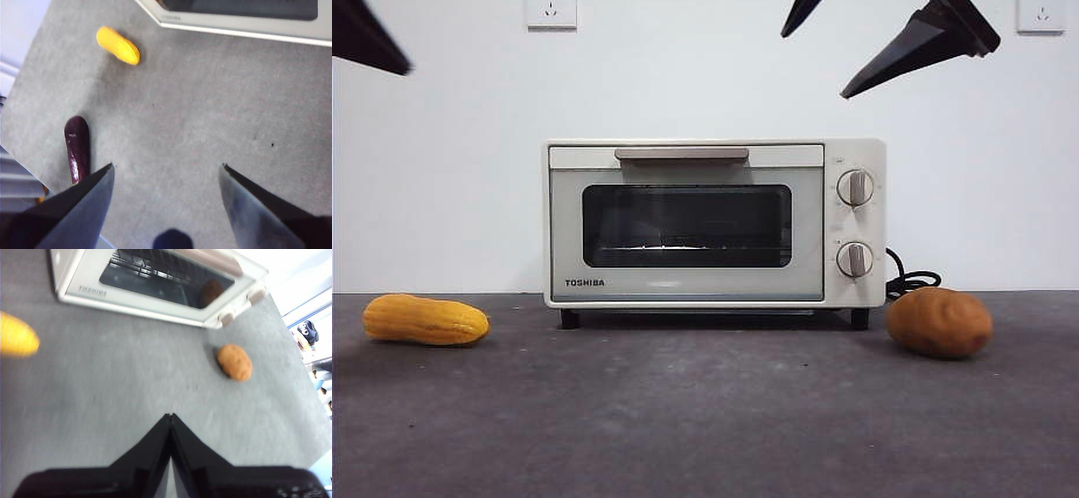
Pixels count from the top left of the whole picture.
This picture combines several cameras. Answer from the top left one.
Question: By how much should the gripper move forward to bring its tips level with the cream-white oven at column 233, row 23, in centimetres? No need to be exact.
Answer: roughly 24 centimetres

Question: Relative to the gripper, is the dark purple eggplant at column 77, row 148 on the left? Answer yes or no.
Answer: yes

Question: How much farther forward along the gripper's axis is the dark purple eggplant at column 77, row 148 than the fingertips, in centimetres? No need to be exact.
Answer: roughly 29 centimetres

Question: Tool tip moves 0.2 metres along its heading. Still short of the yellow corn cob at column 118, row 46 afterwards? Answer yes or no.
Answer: yes

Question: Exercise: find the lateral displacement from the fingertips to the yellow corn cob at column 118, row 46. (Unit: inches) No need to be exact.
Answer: left: 4 inches

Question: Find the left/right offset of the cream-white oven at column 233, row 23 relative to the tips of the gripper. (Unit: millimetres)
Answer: right: 89 millimetres

